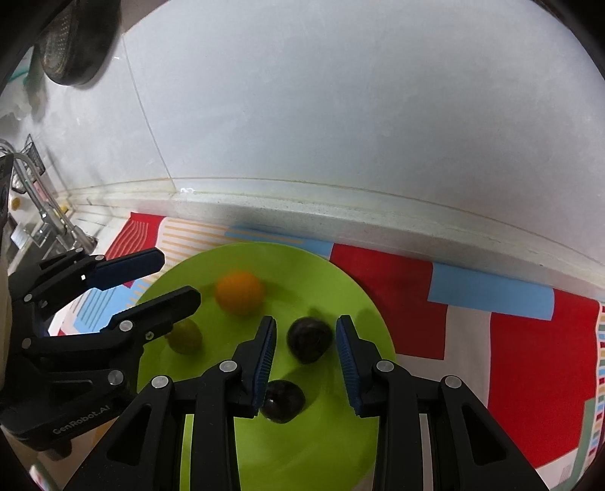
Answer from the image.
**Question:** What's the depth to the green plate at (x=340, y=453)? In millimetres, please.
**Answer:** About 99 millimetres.

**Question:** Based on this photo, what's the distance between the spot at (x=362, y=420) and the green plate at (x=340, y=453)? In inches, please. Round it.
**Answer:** About 1 inch.

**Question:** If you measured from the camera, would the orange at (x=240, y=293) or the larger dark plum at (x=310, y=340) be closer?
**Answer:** The larger dark plum.

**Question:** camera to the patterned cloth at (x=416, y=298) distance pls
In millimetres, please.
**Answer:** About 166 millimetres.

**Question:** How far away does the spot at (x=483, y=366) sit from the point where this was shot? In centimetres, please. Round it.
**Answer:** About 13 centimetres.

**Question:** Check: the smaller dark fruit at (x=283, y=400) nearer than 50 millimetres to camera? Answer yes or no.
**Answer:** No.

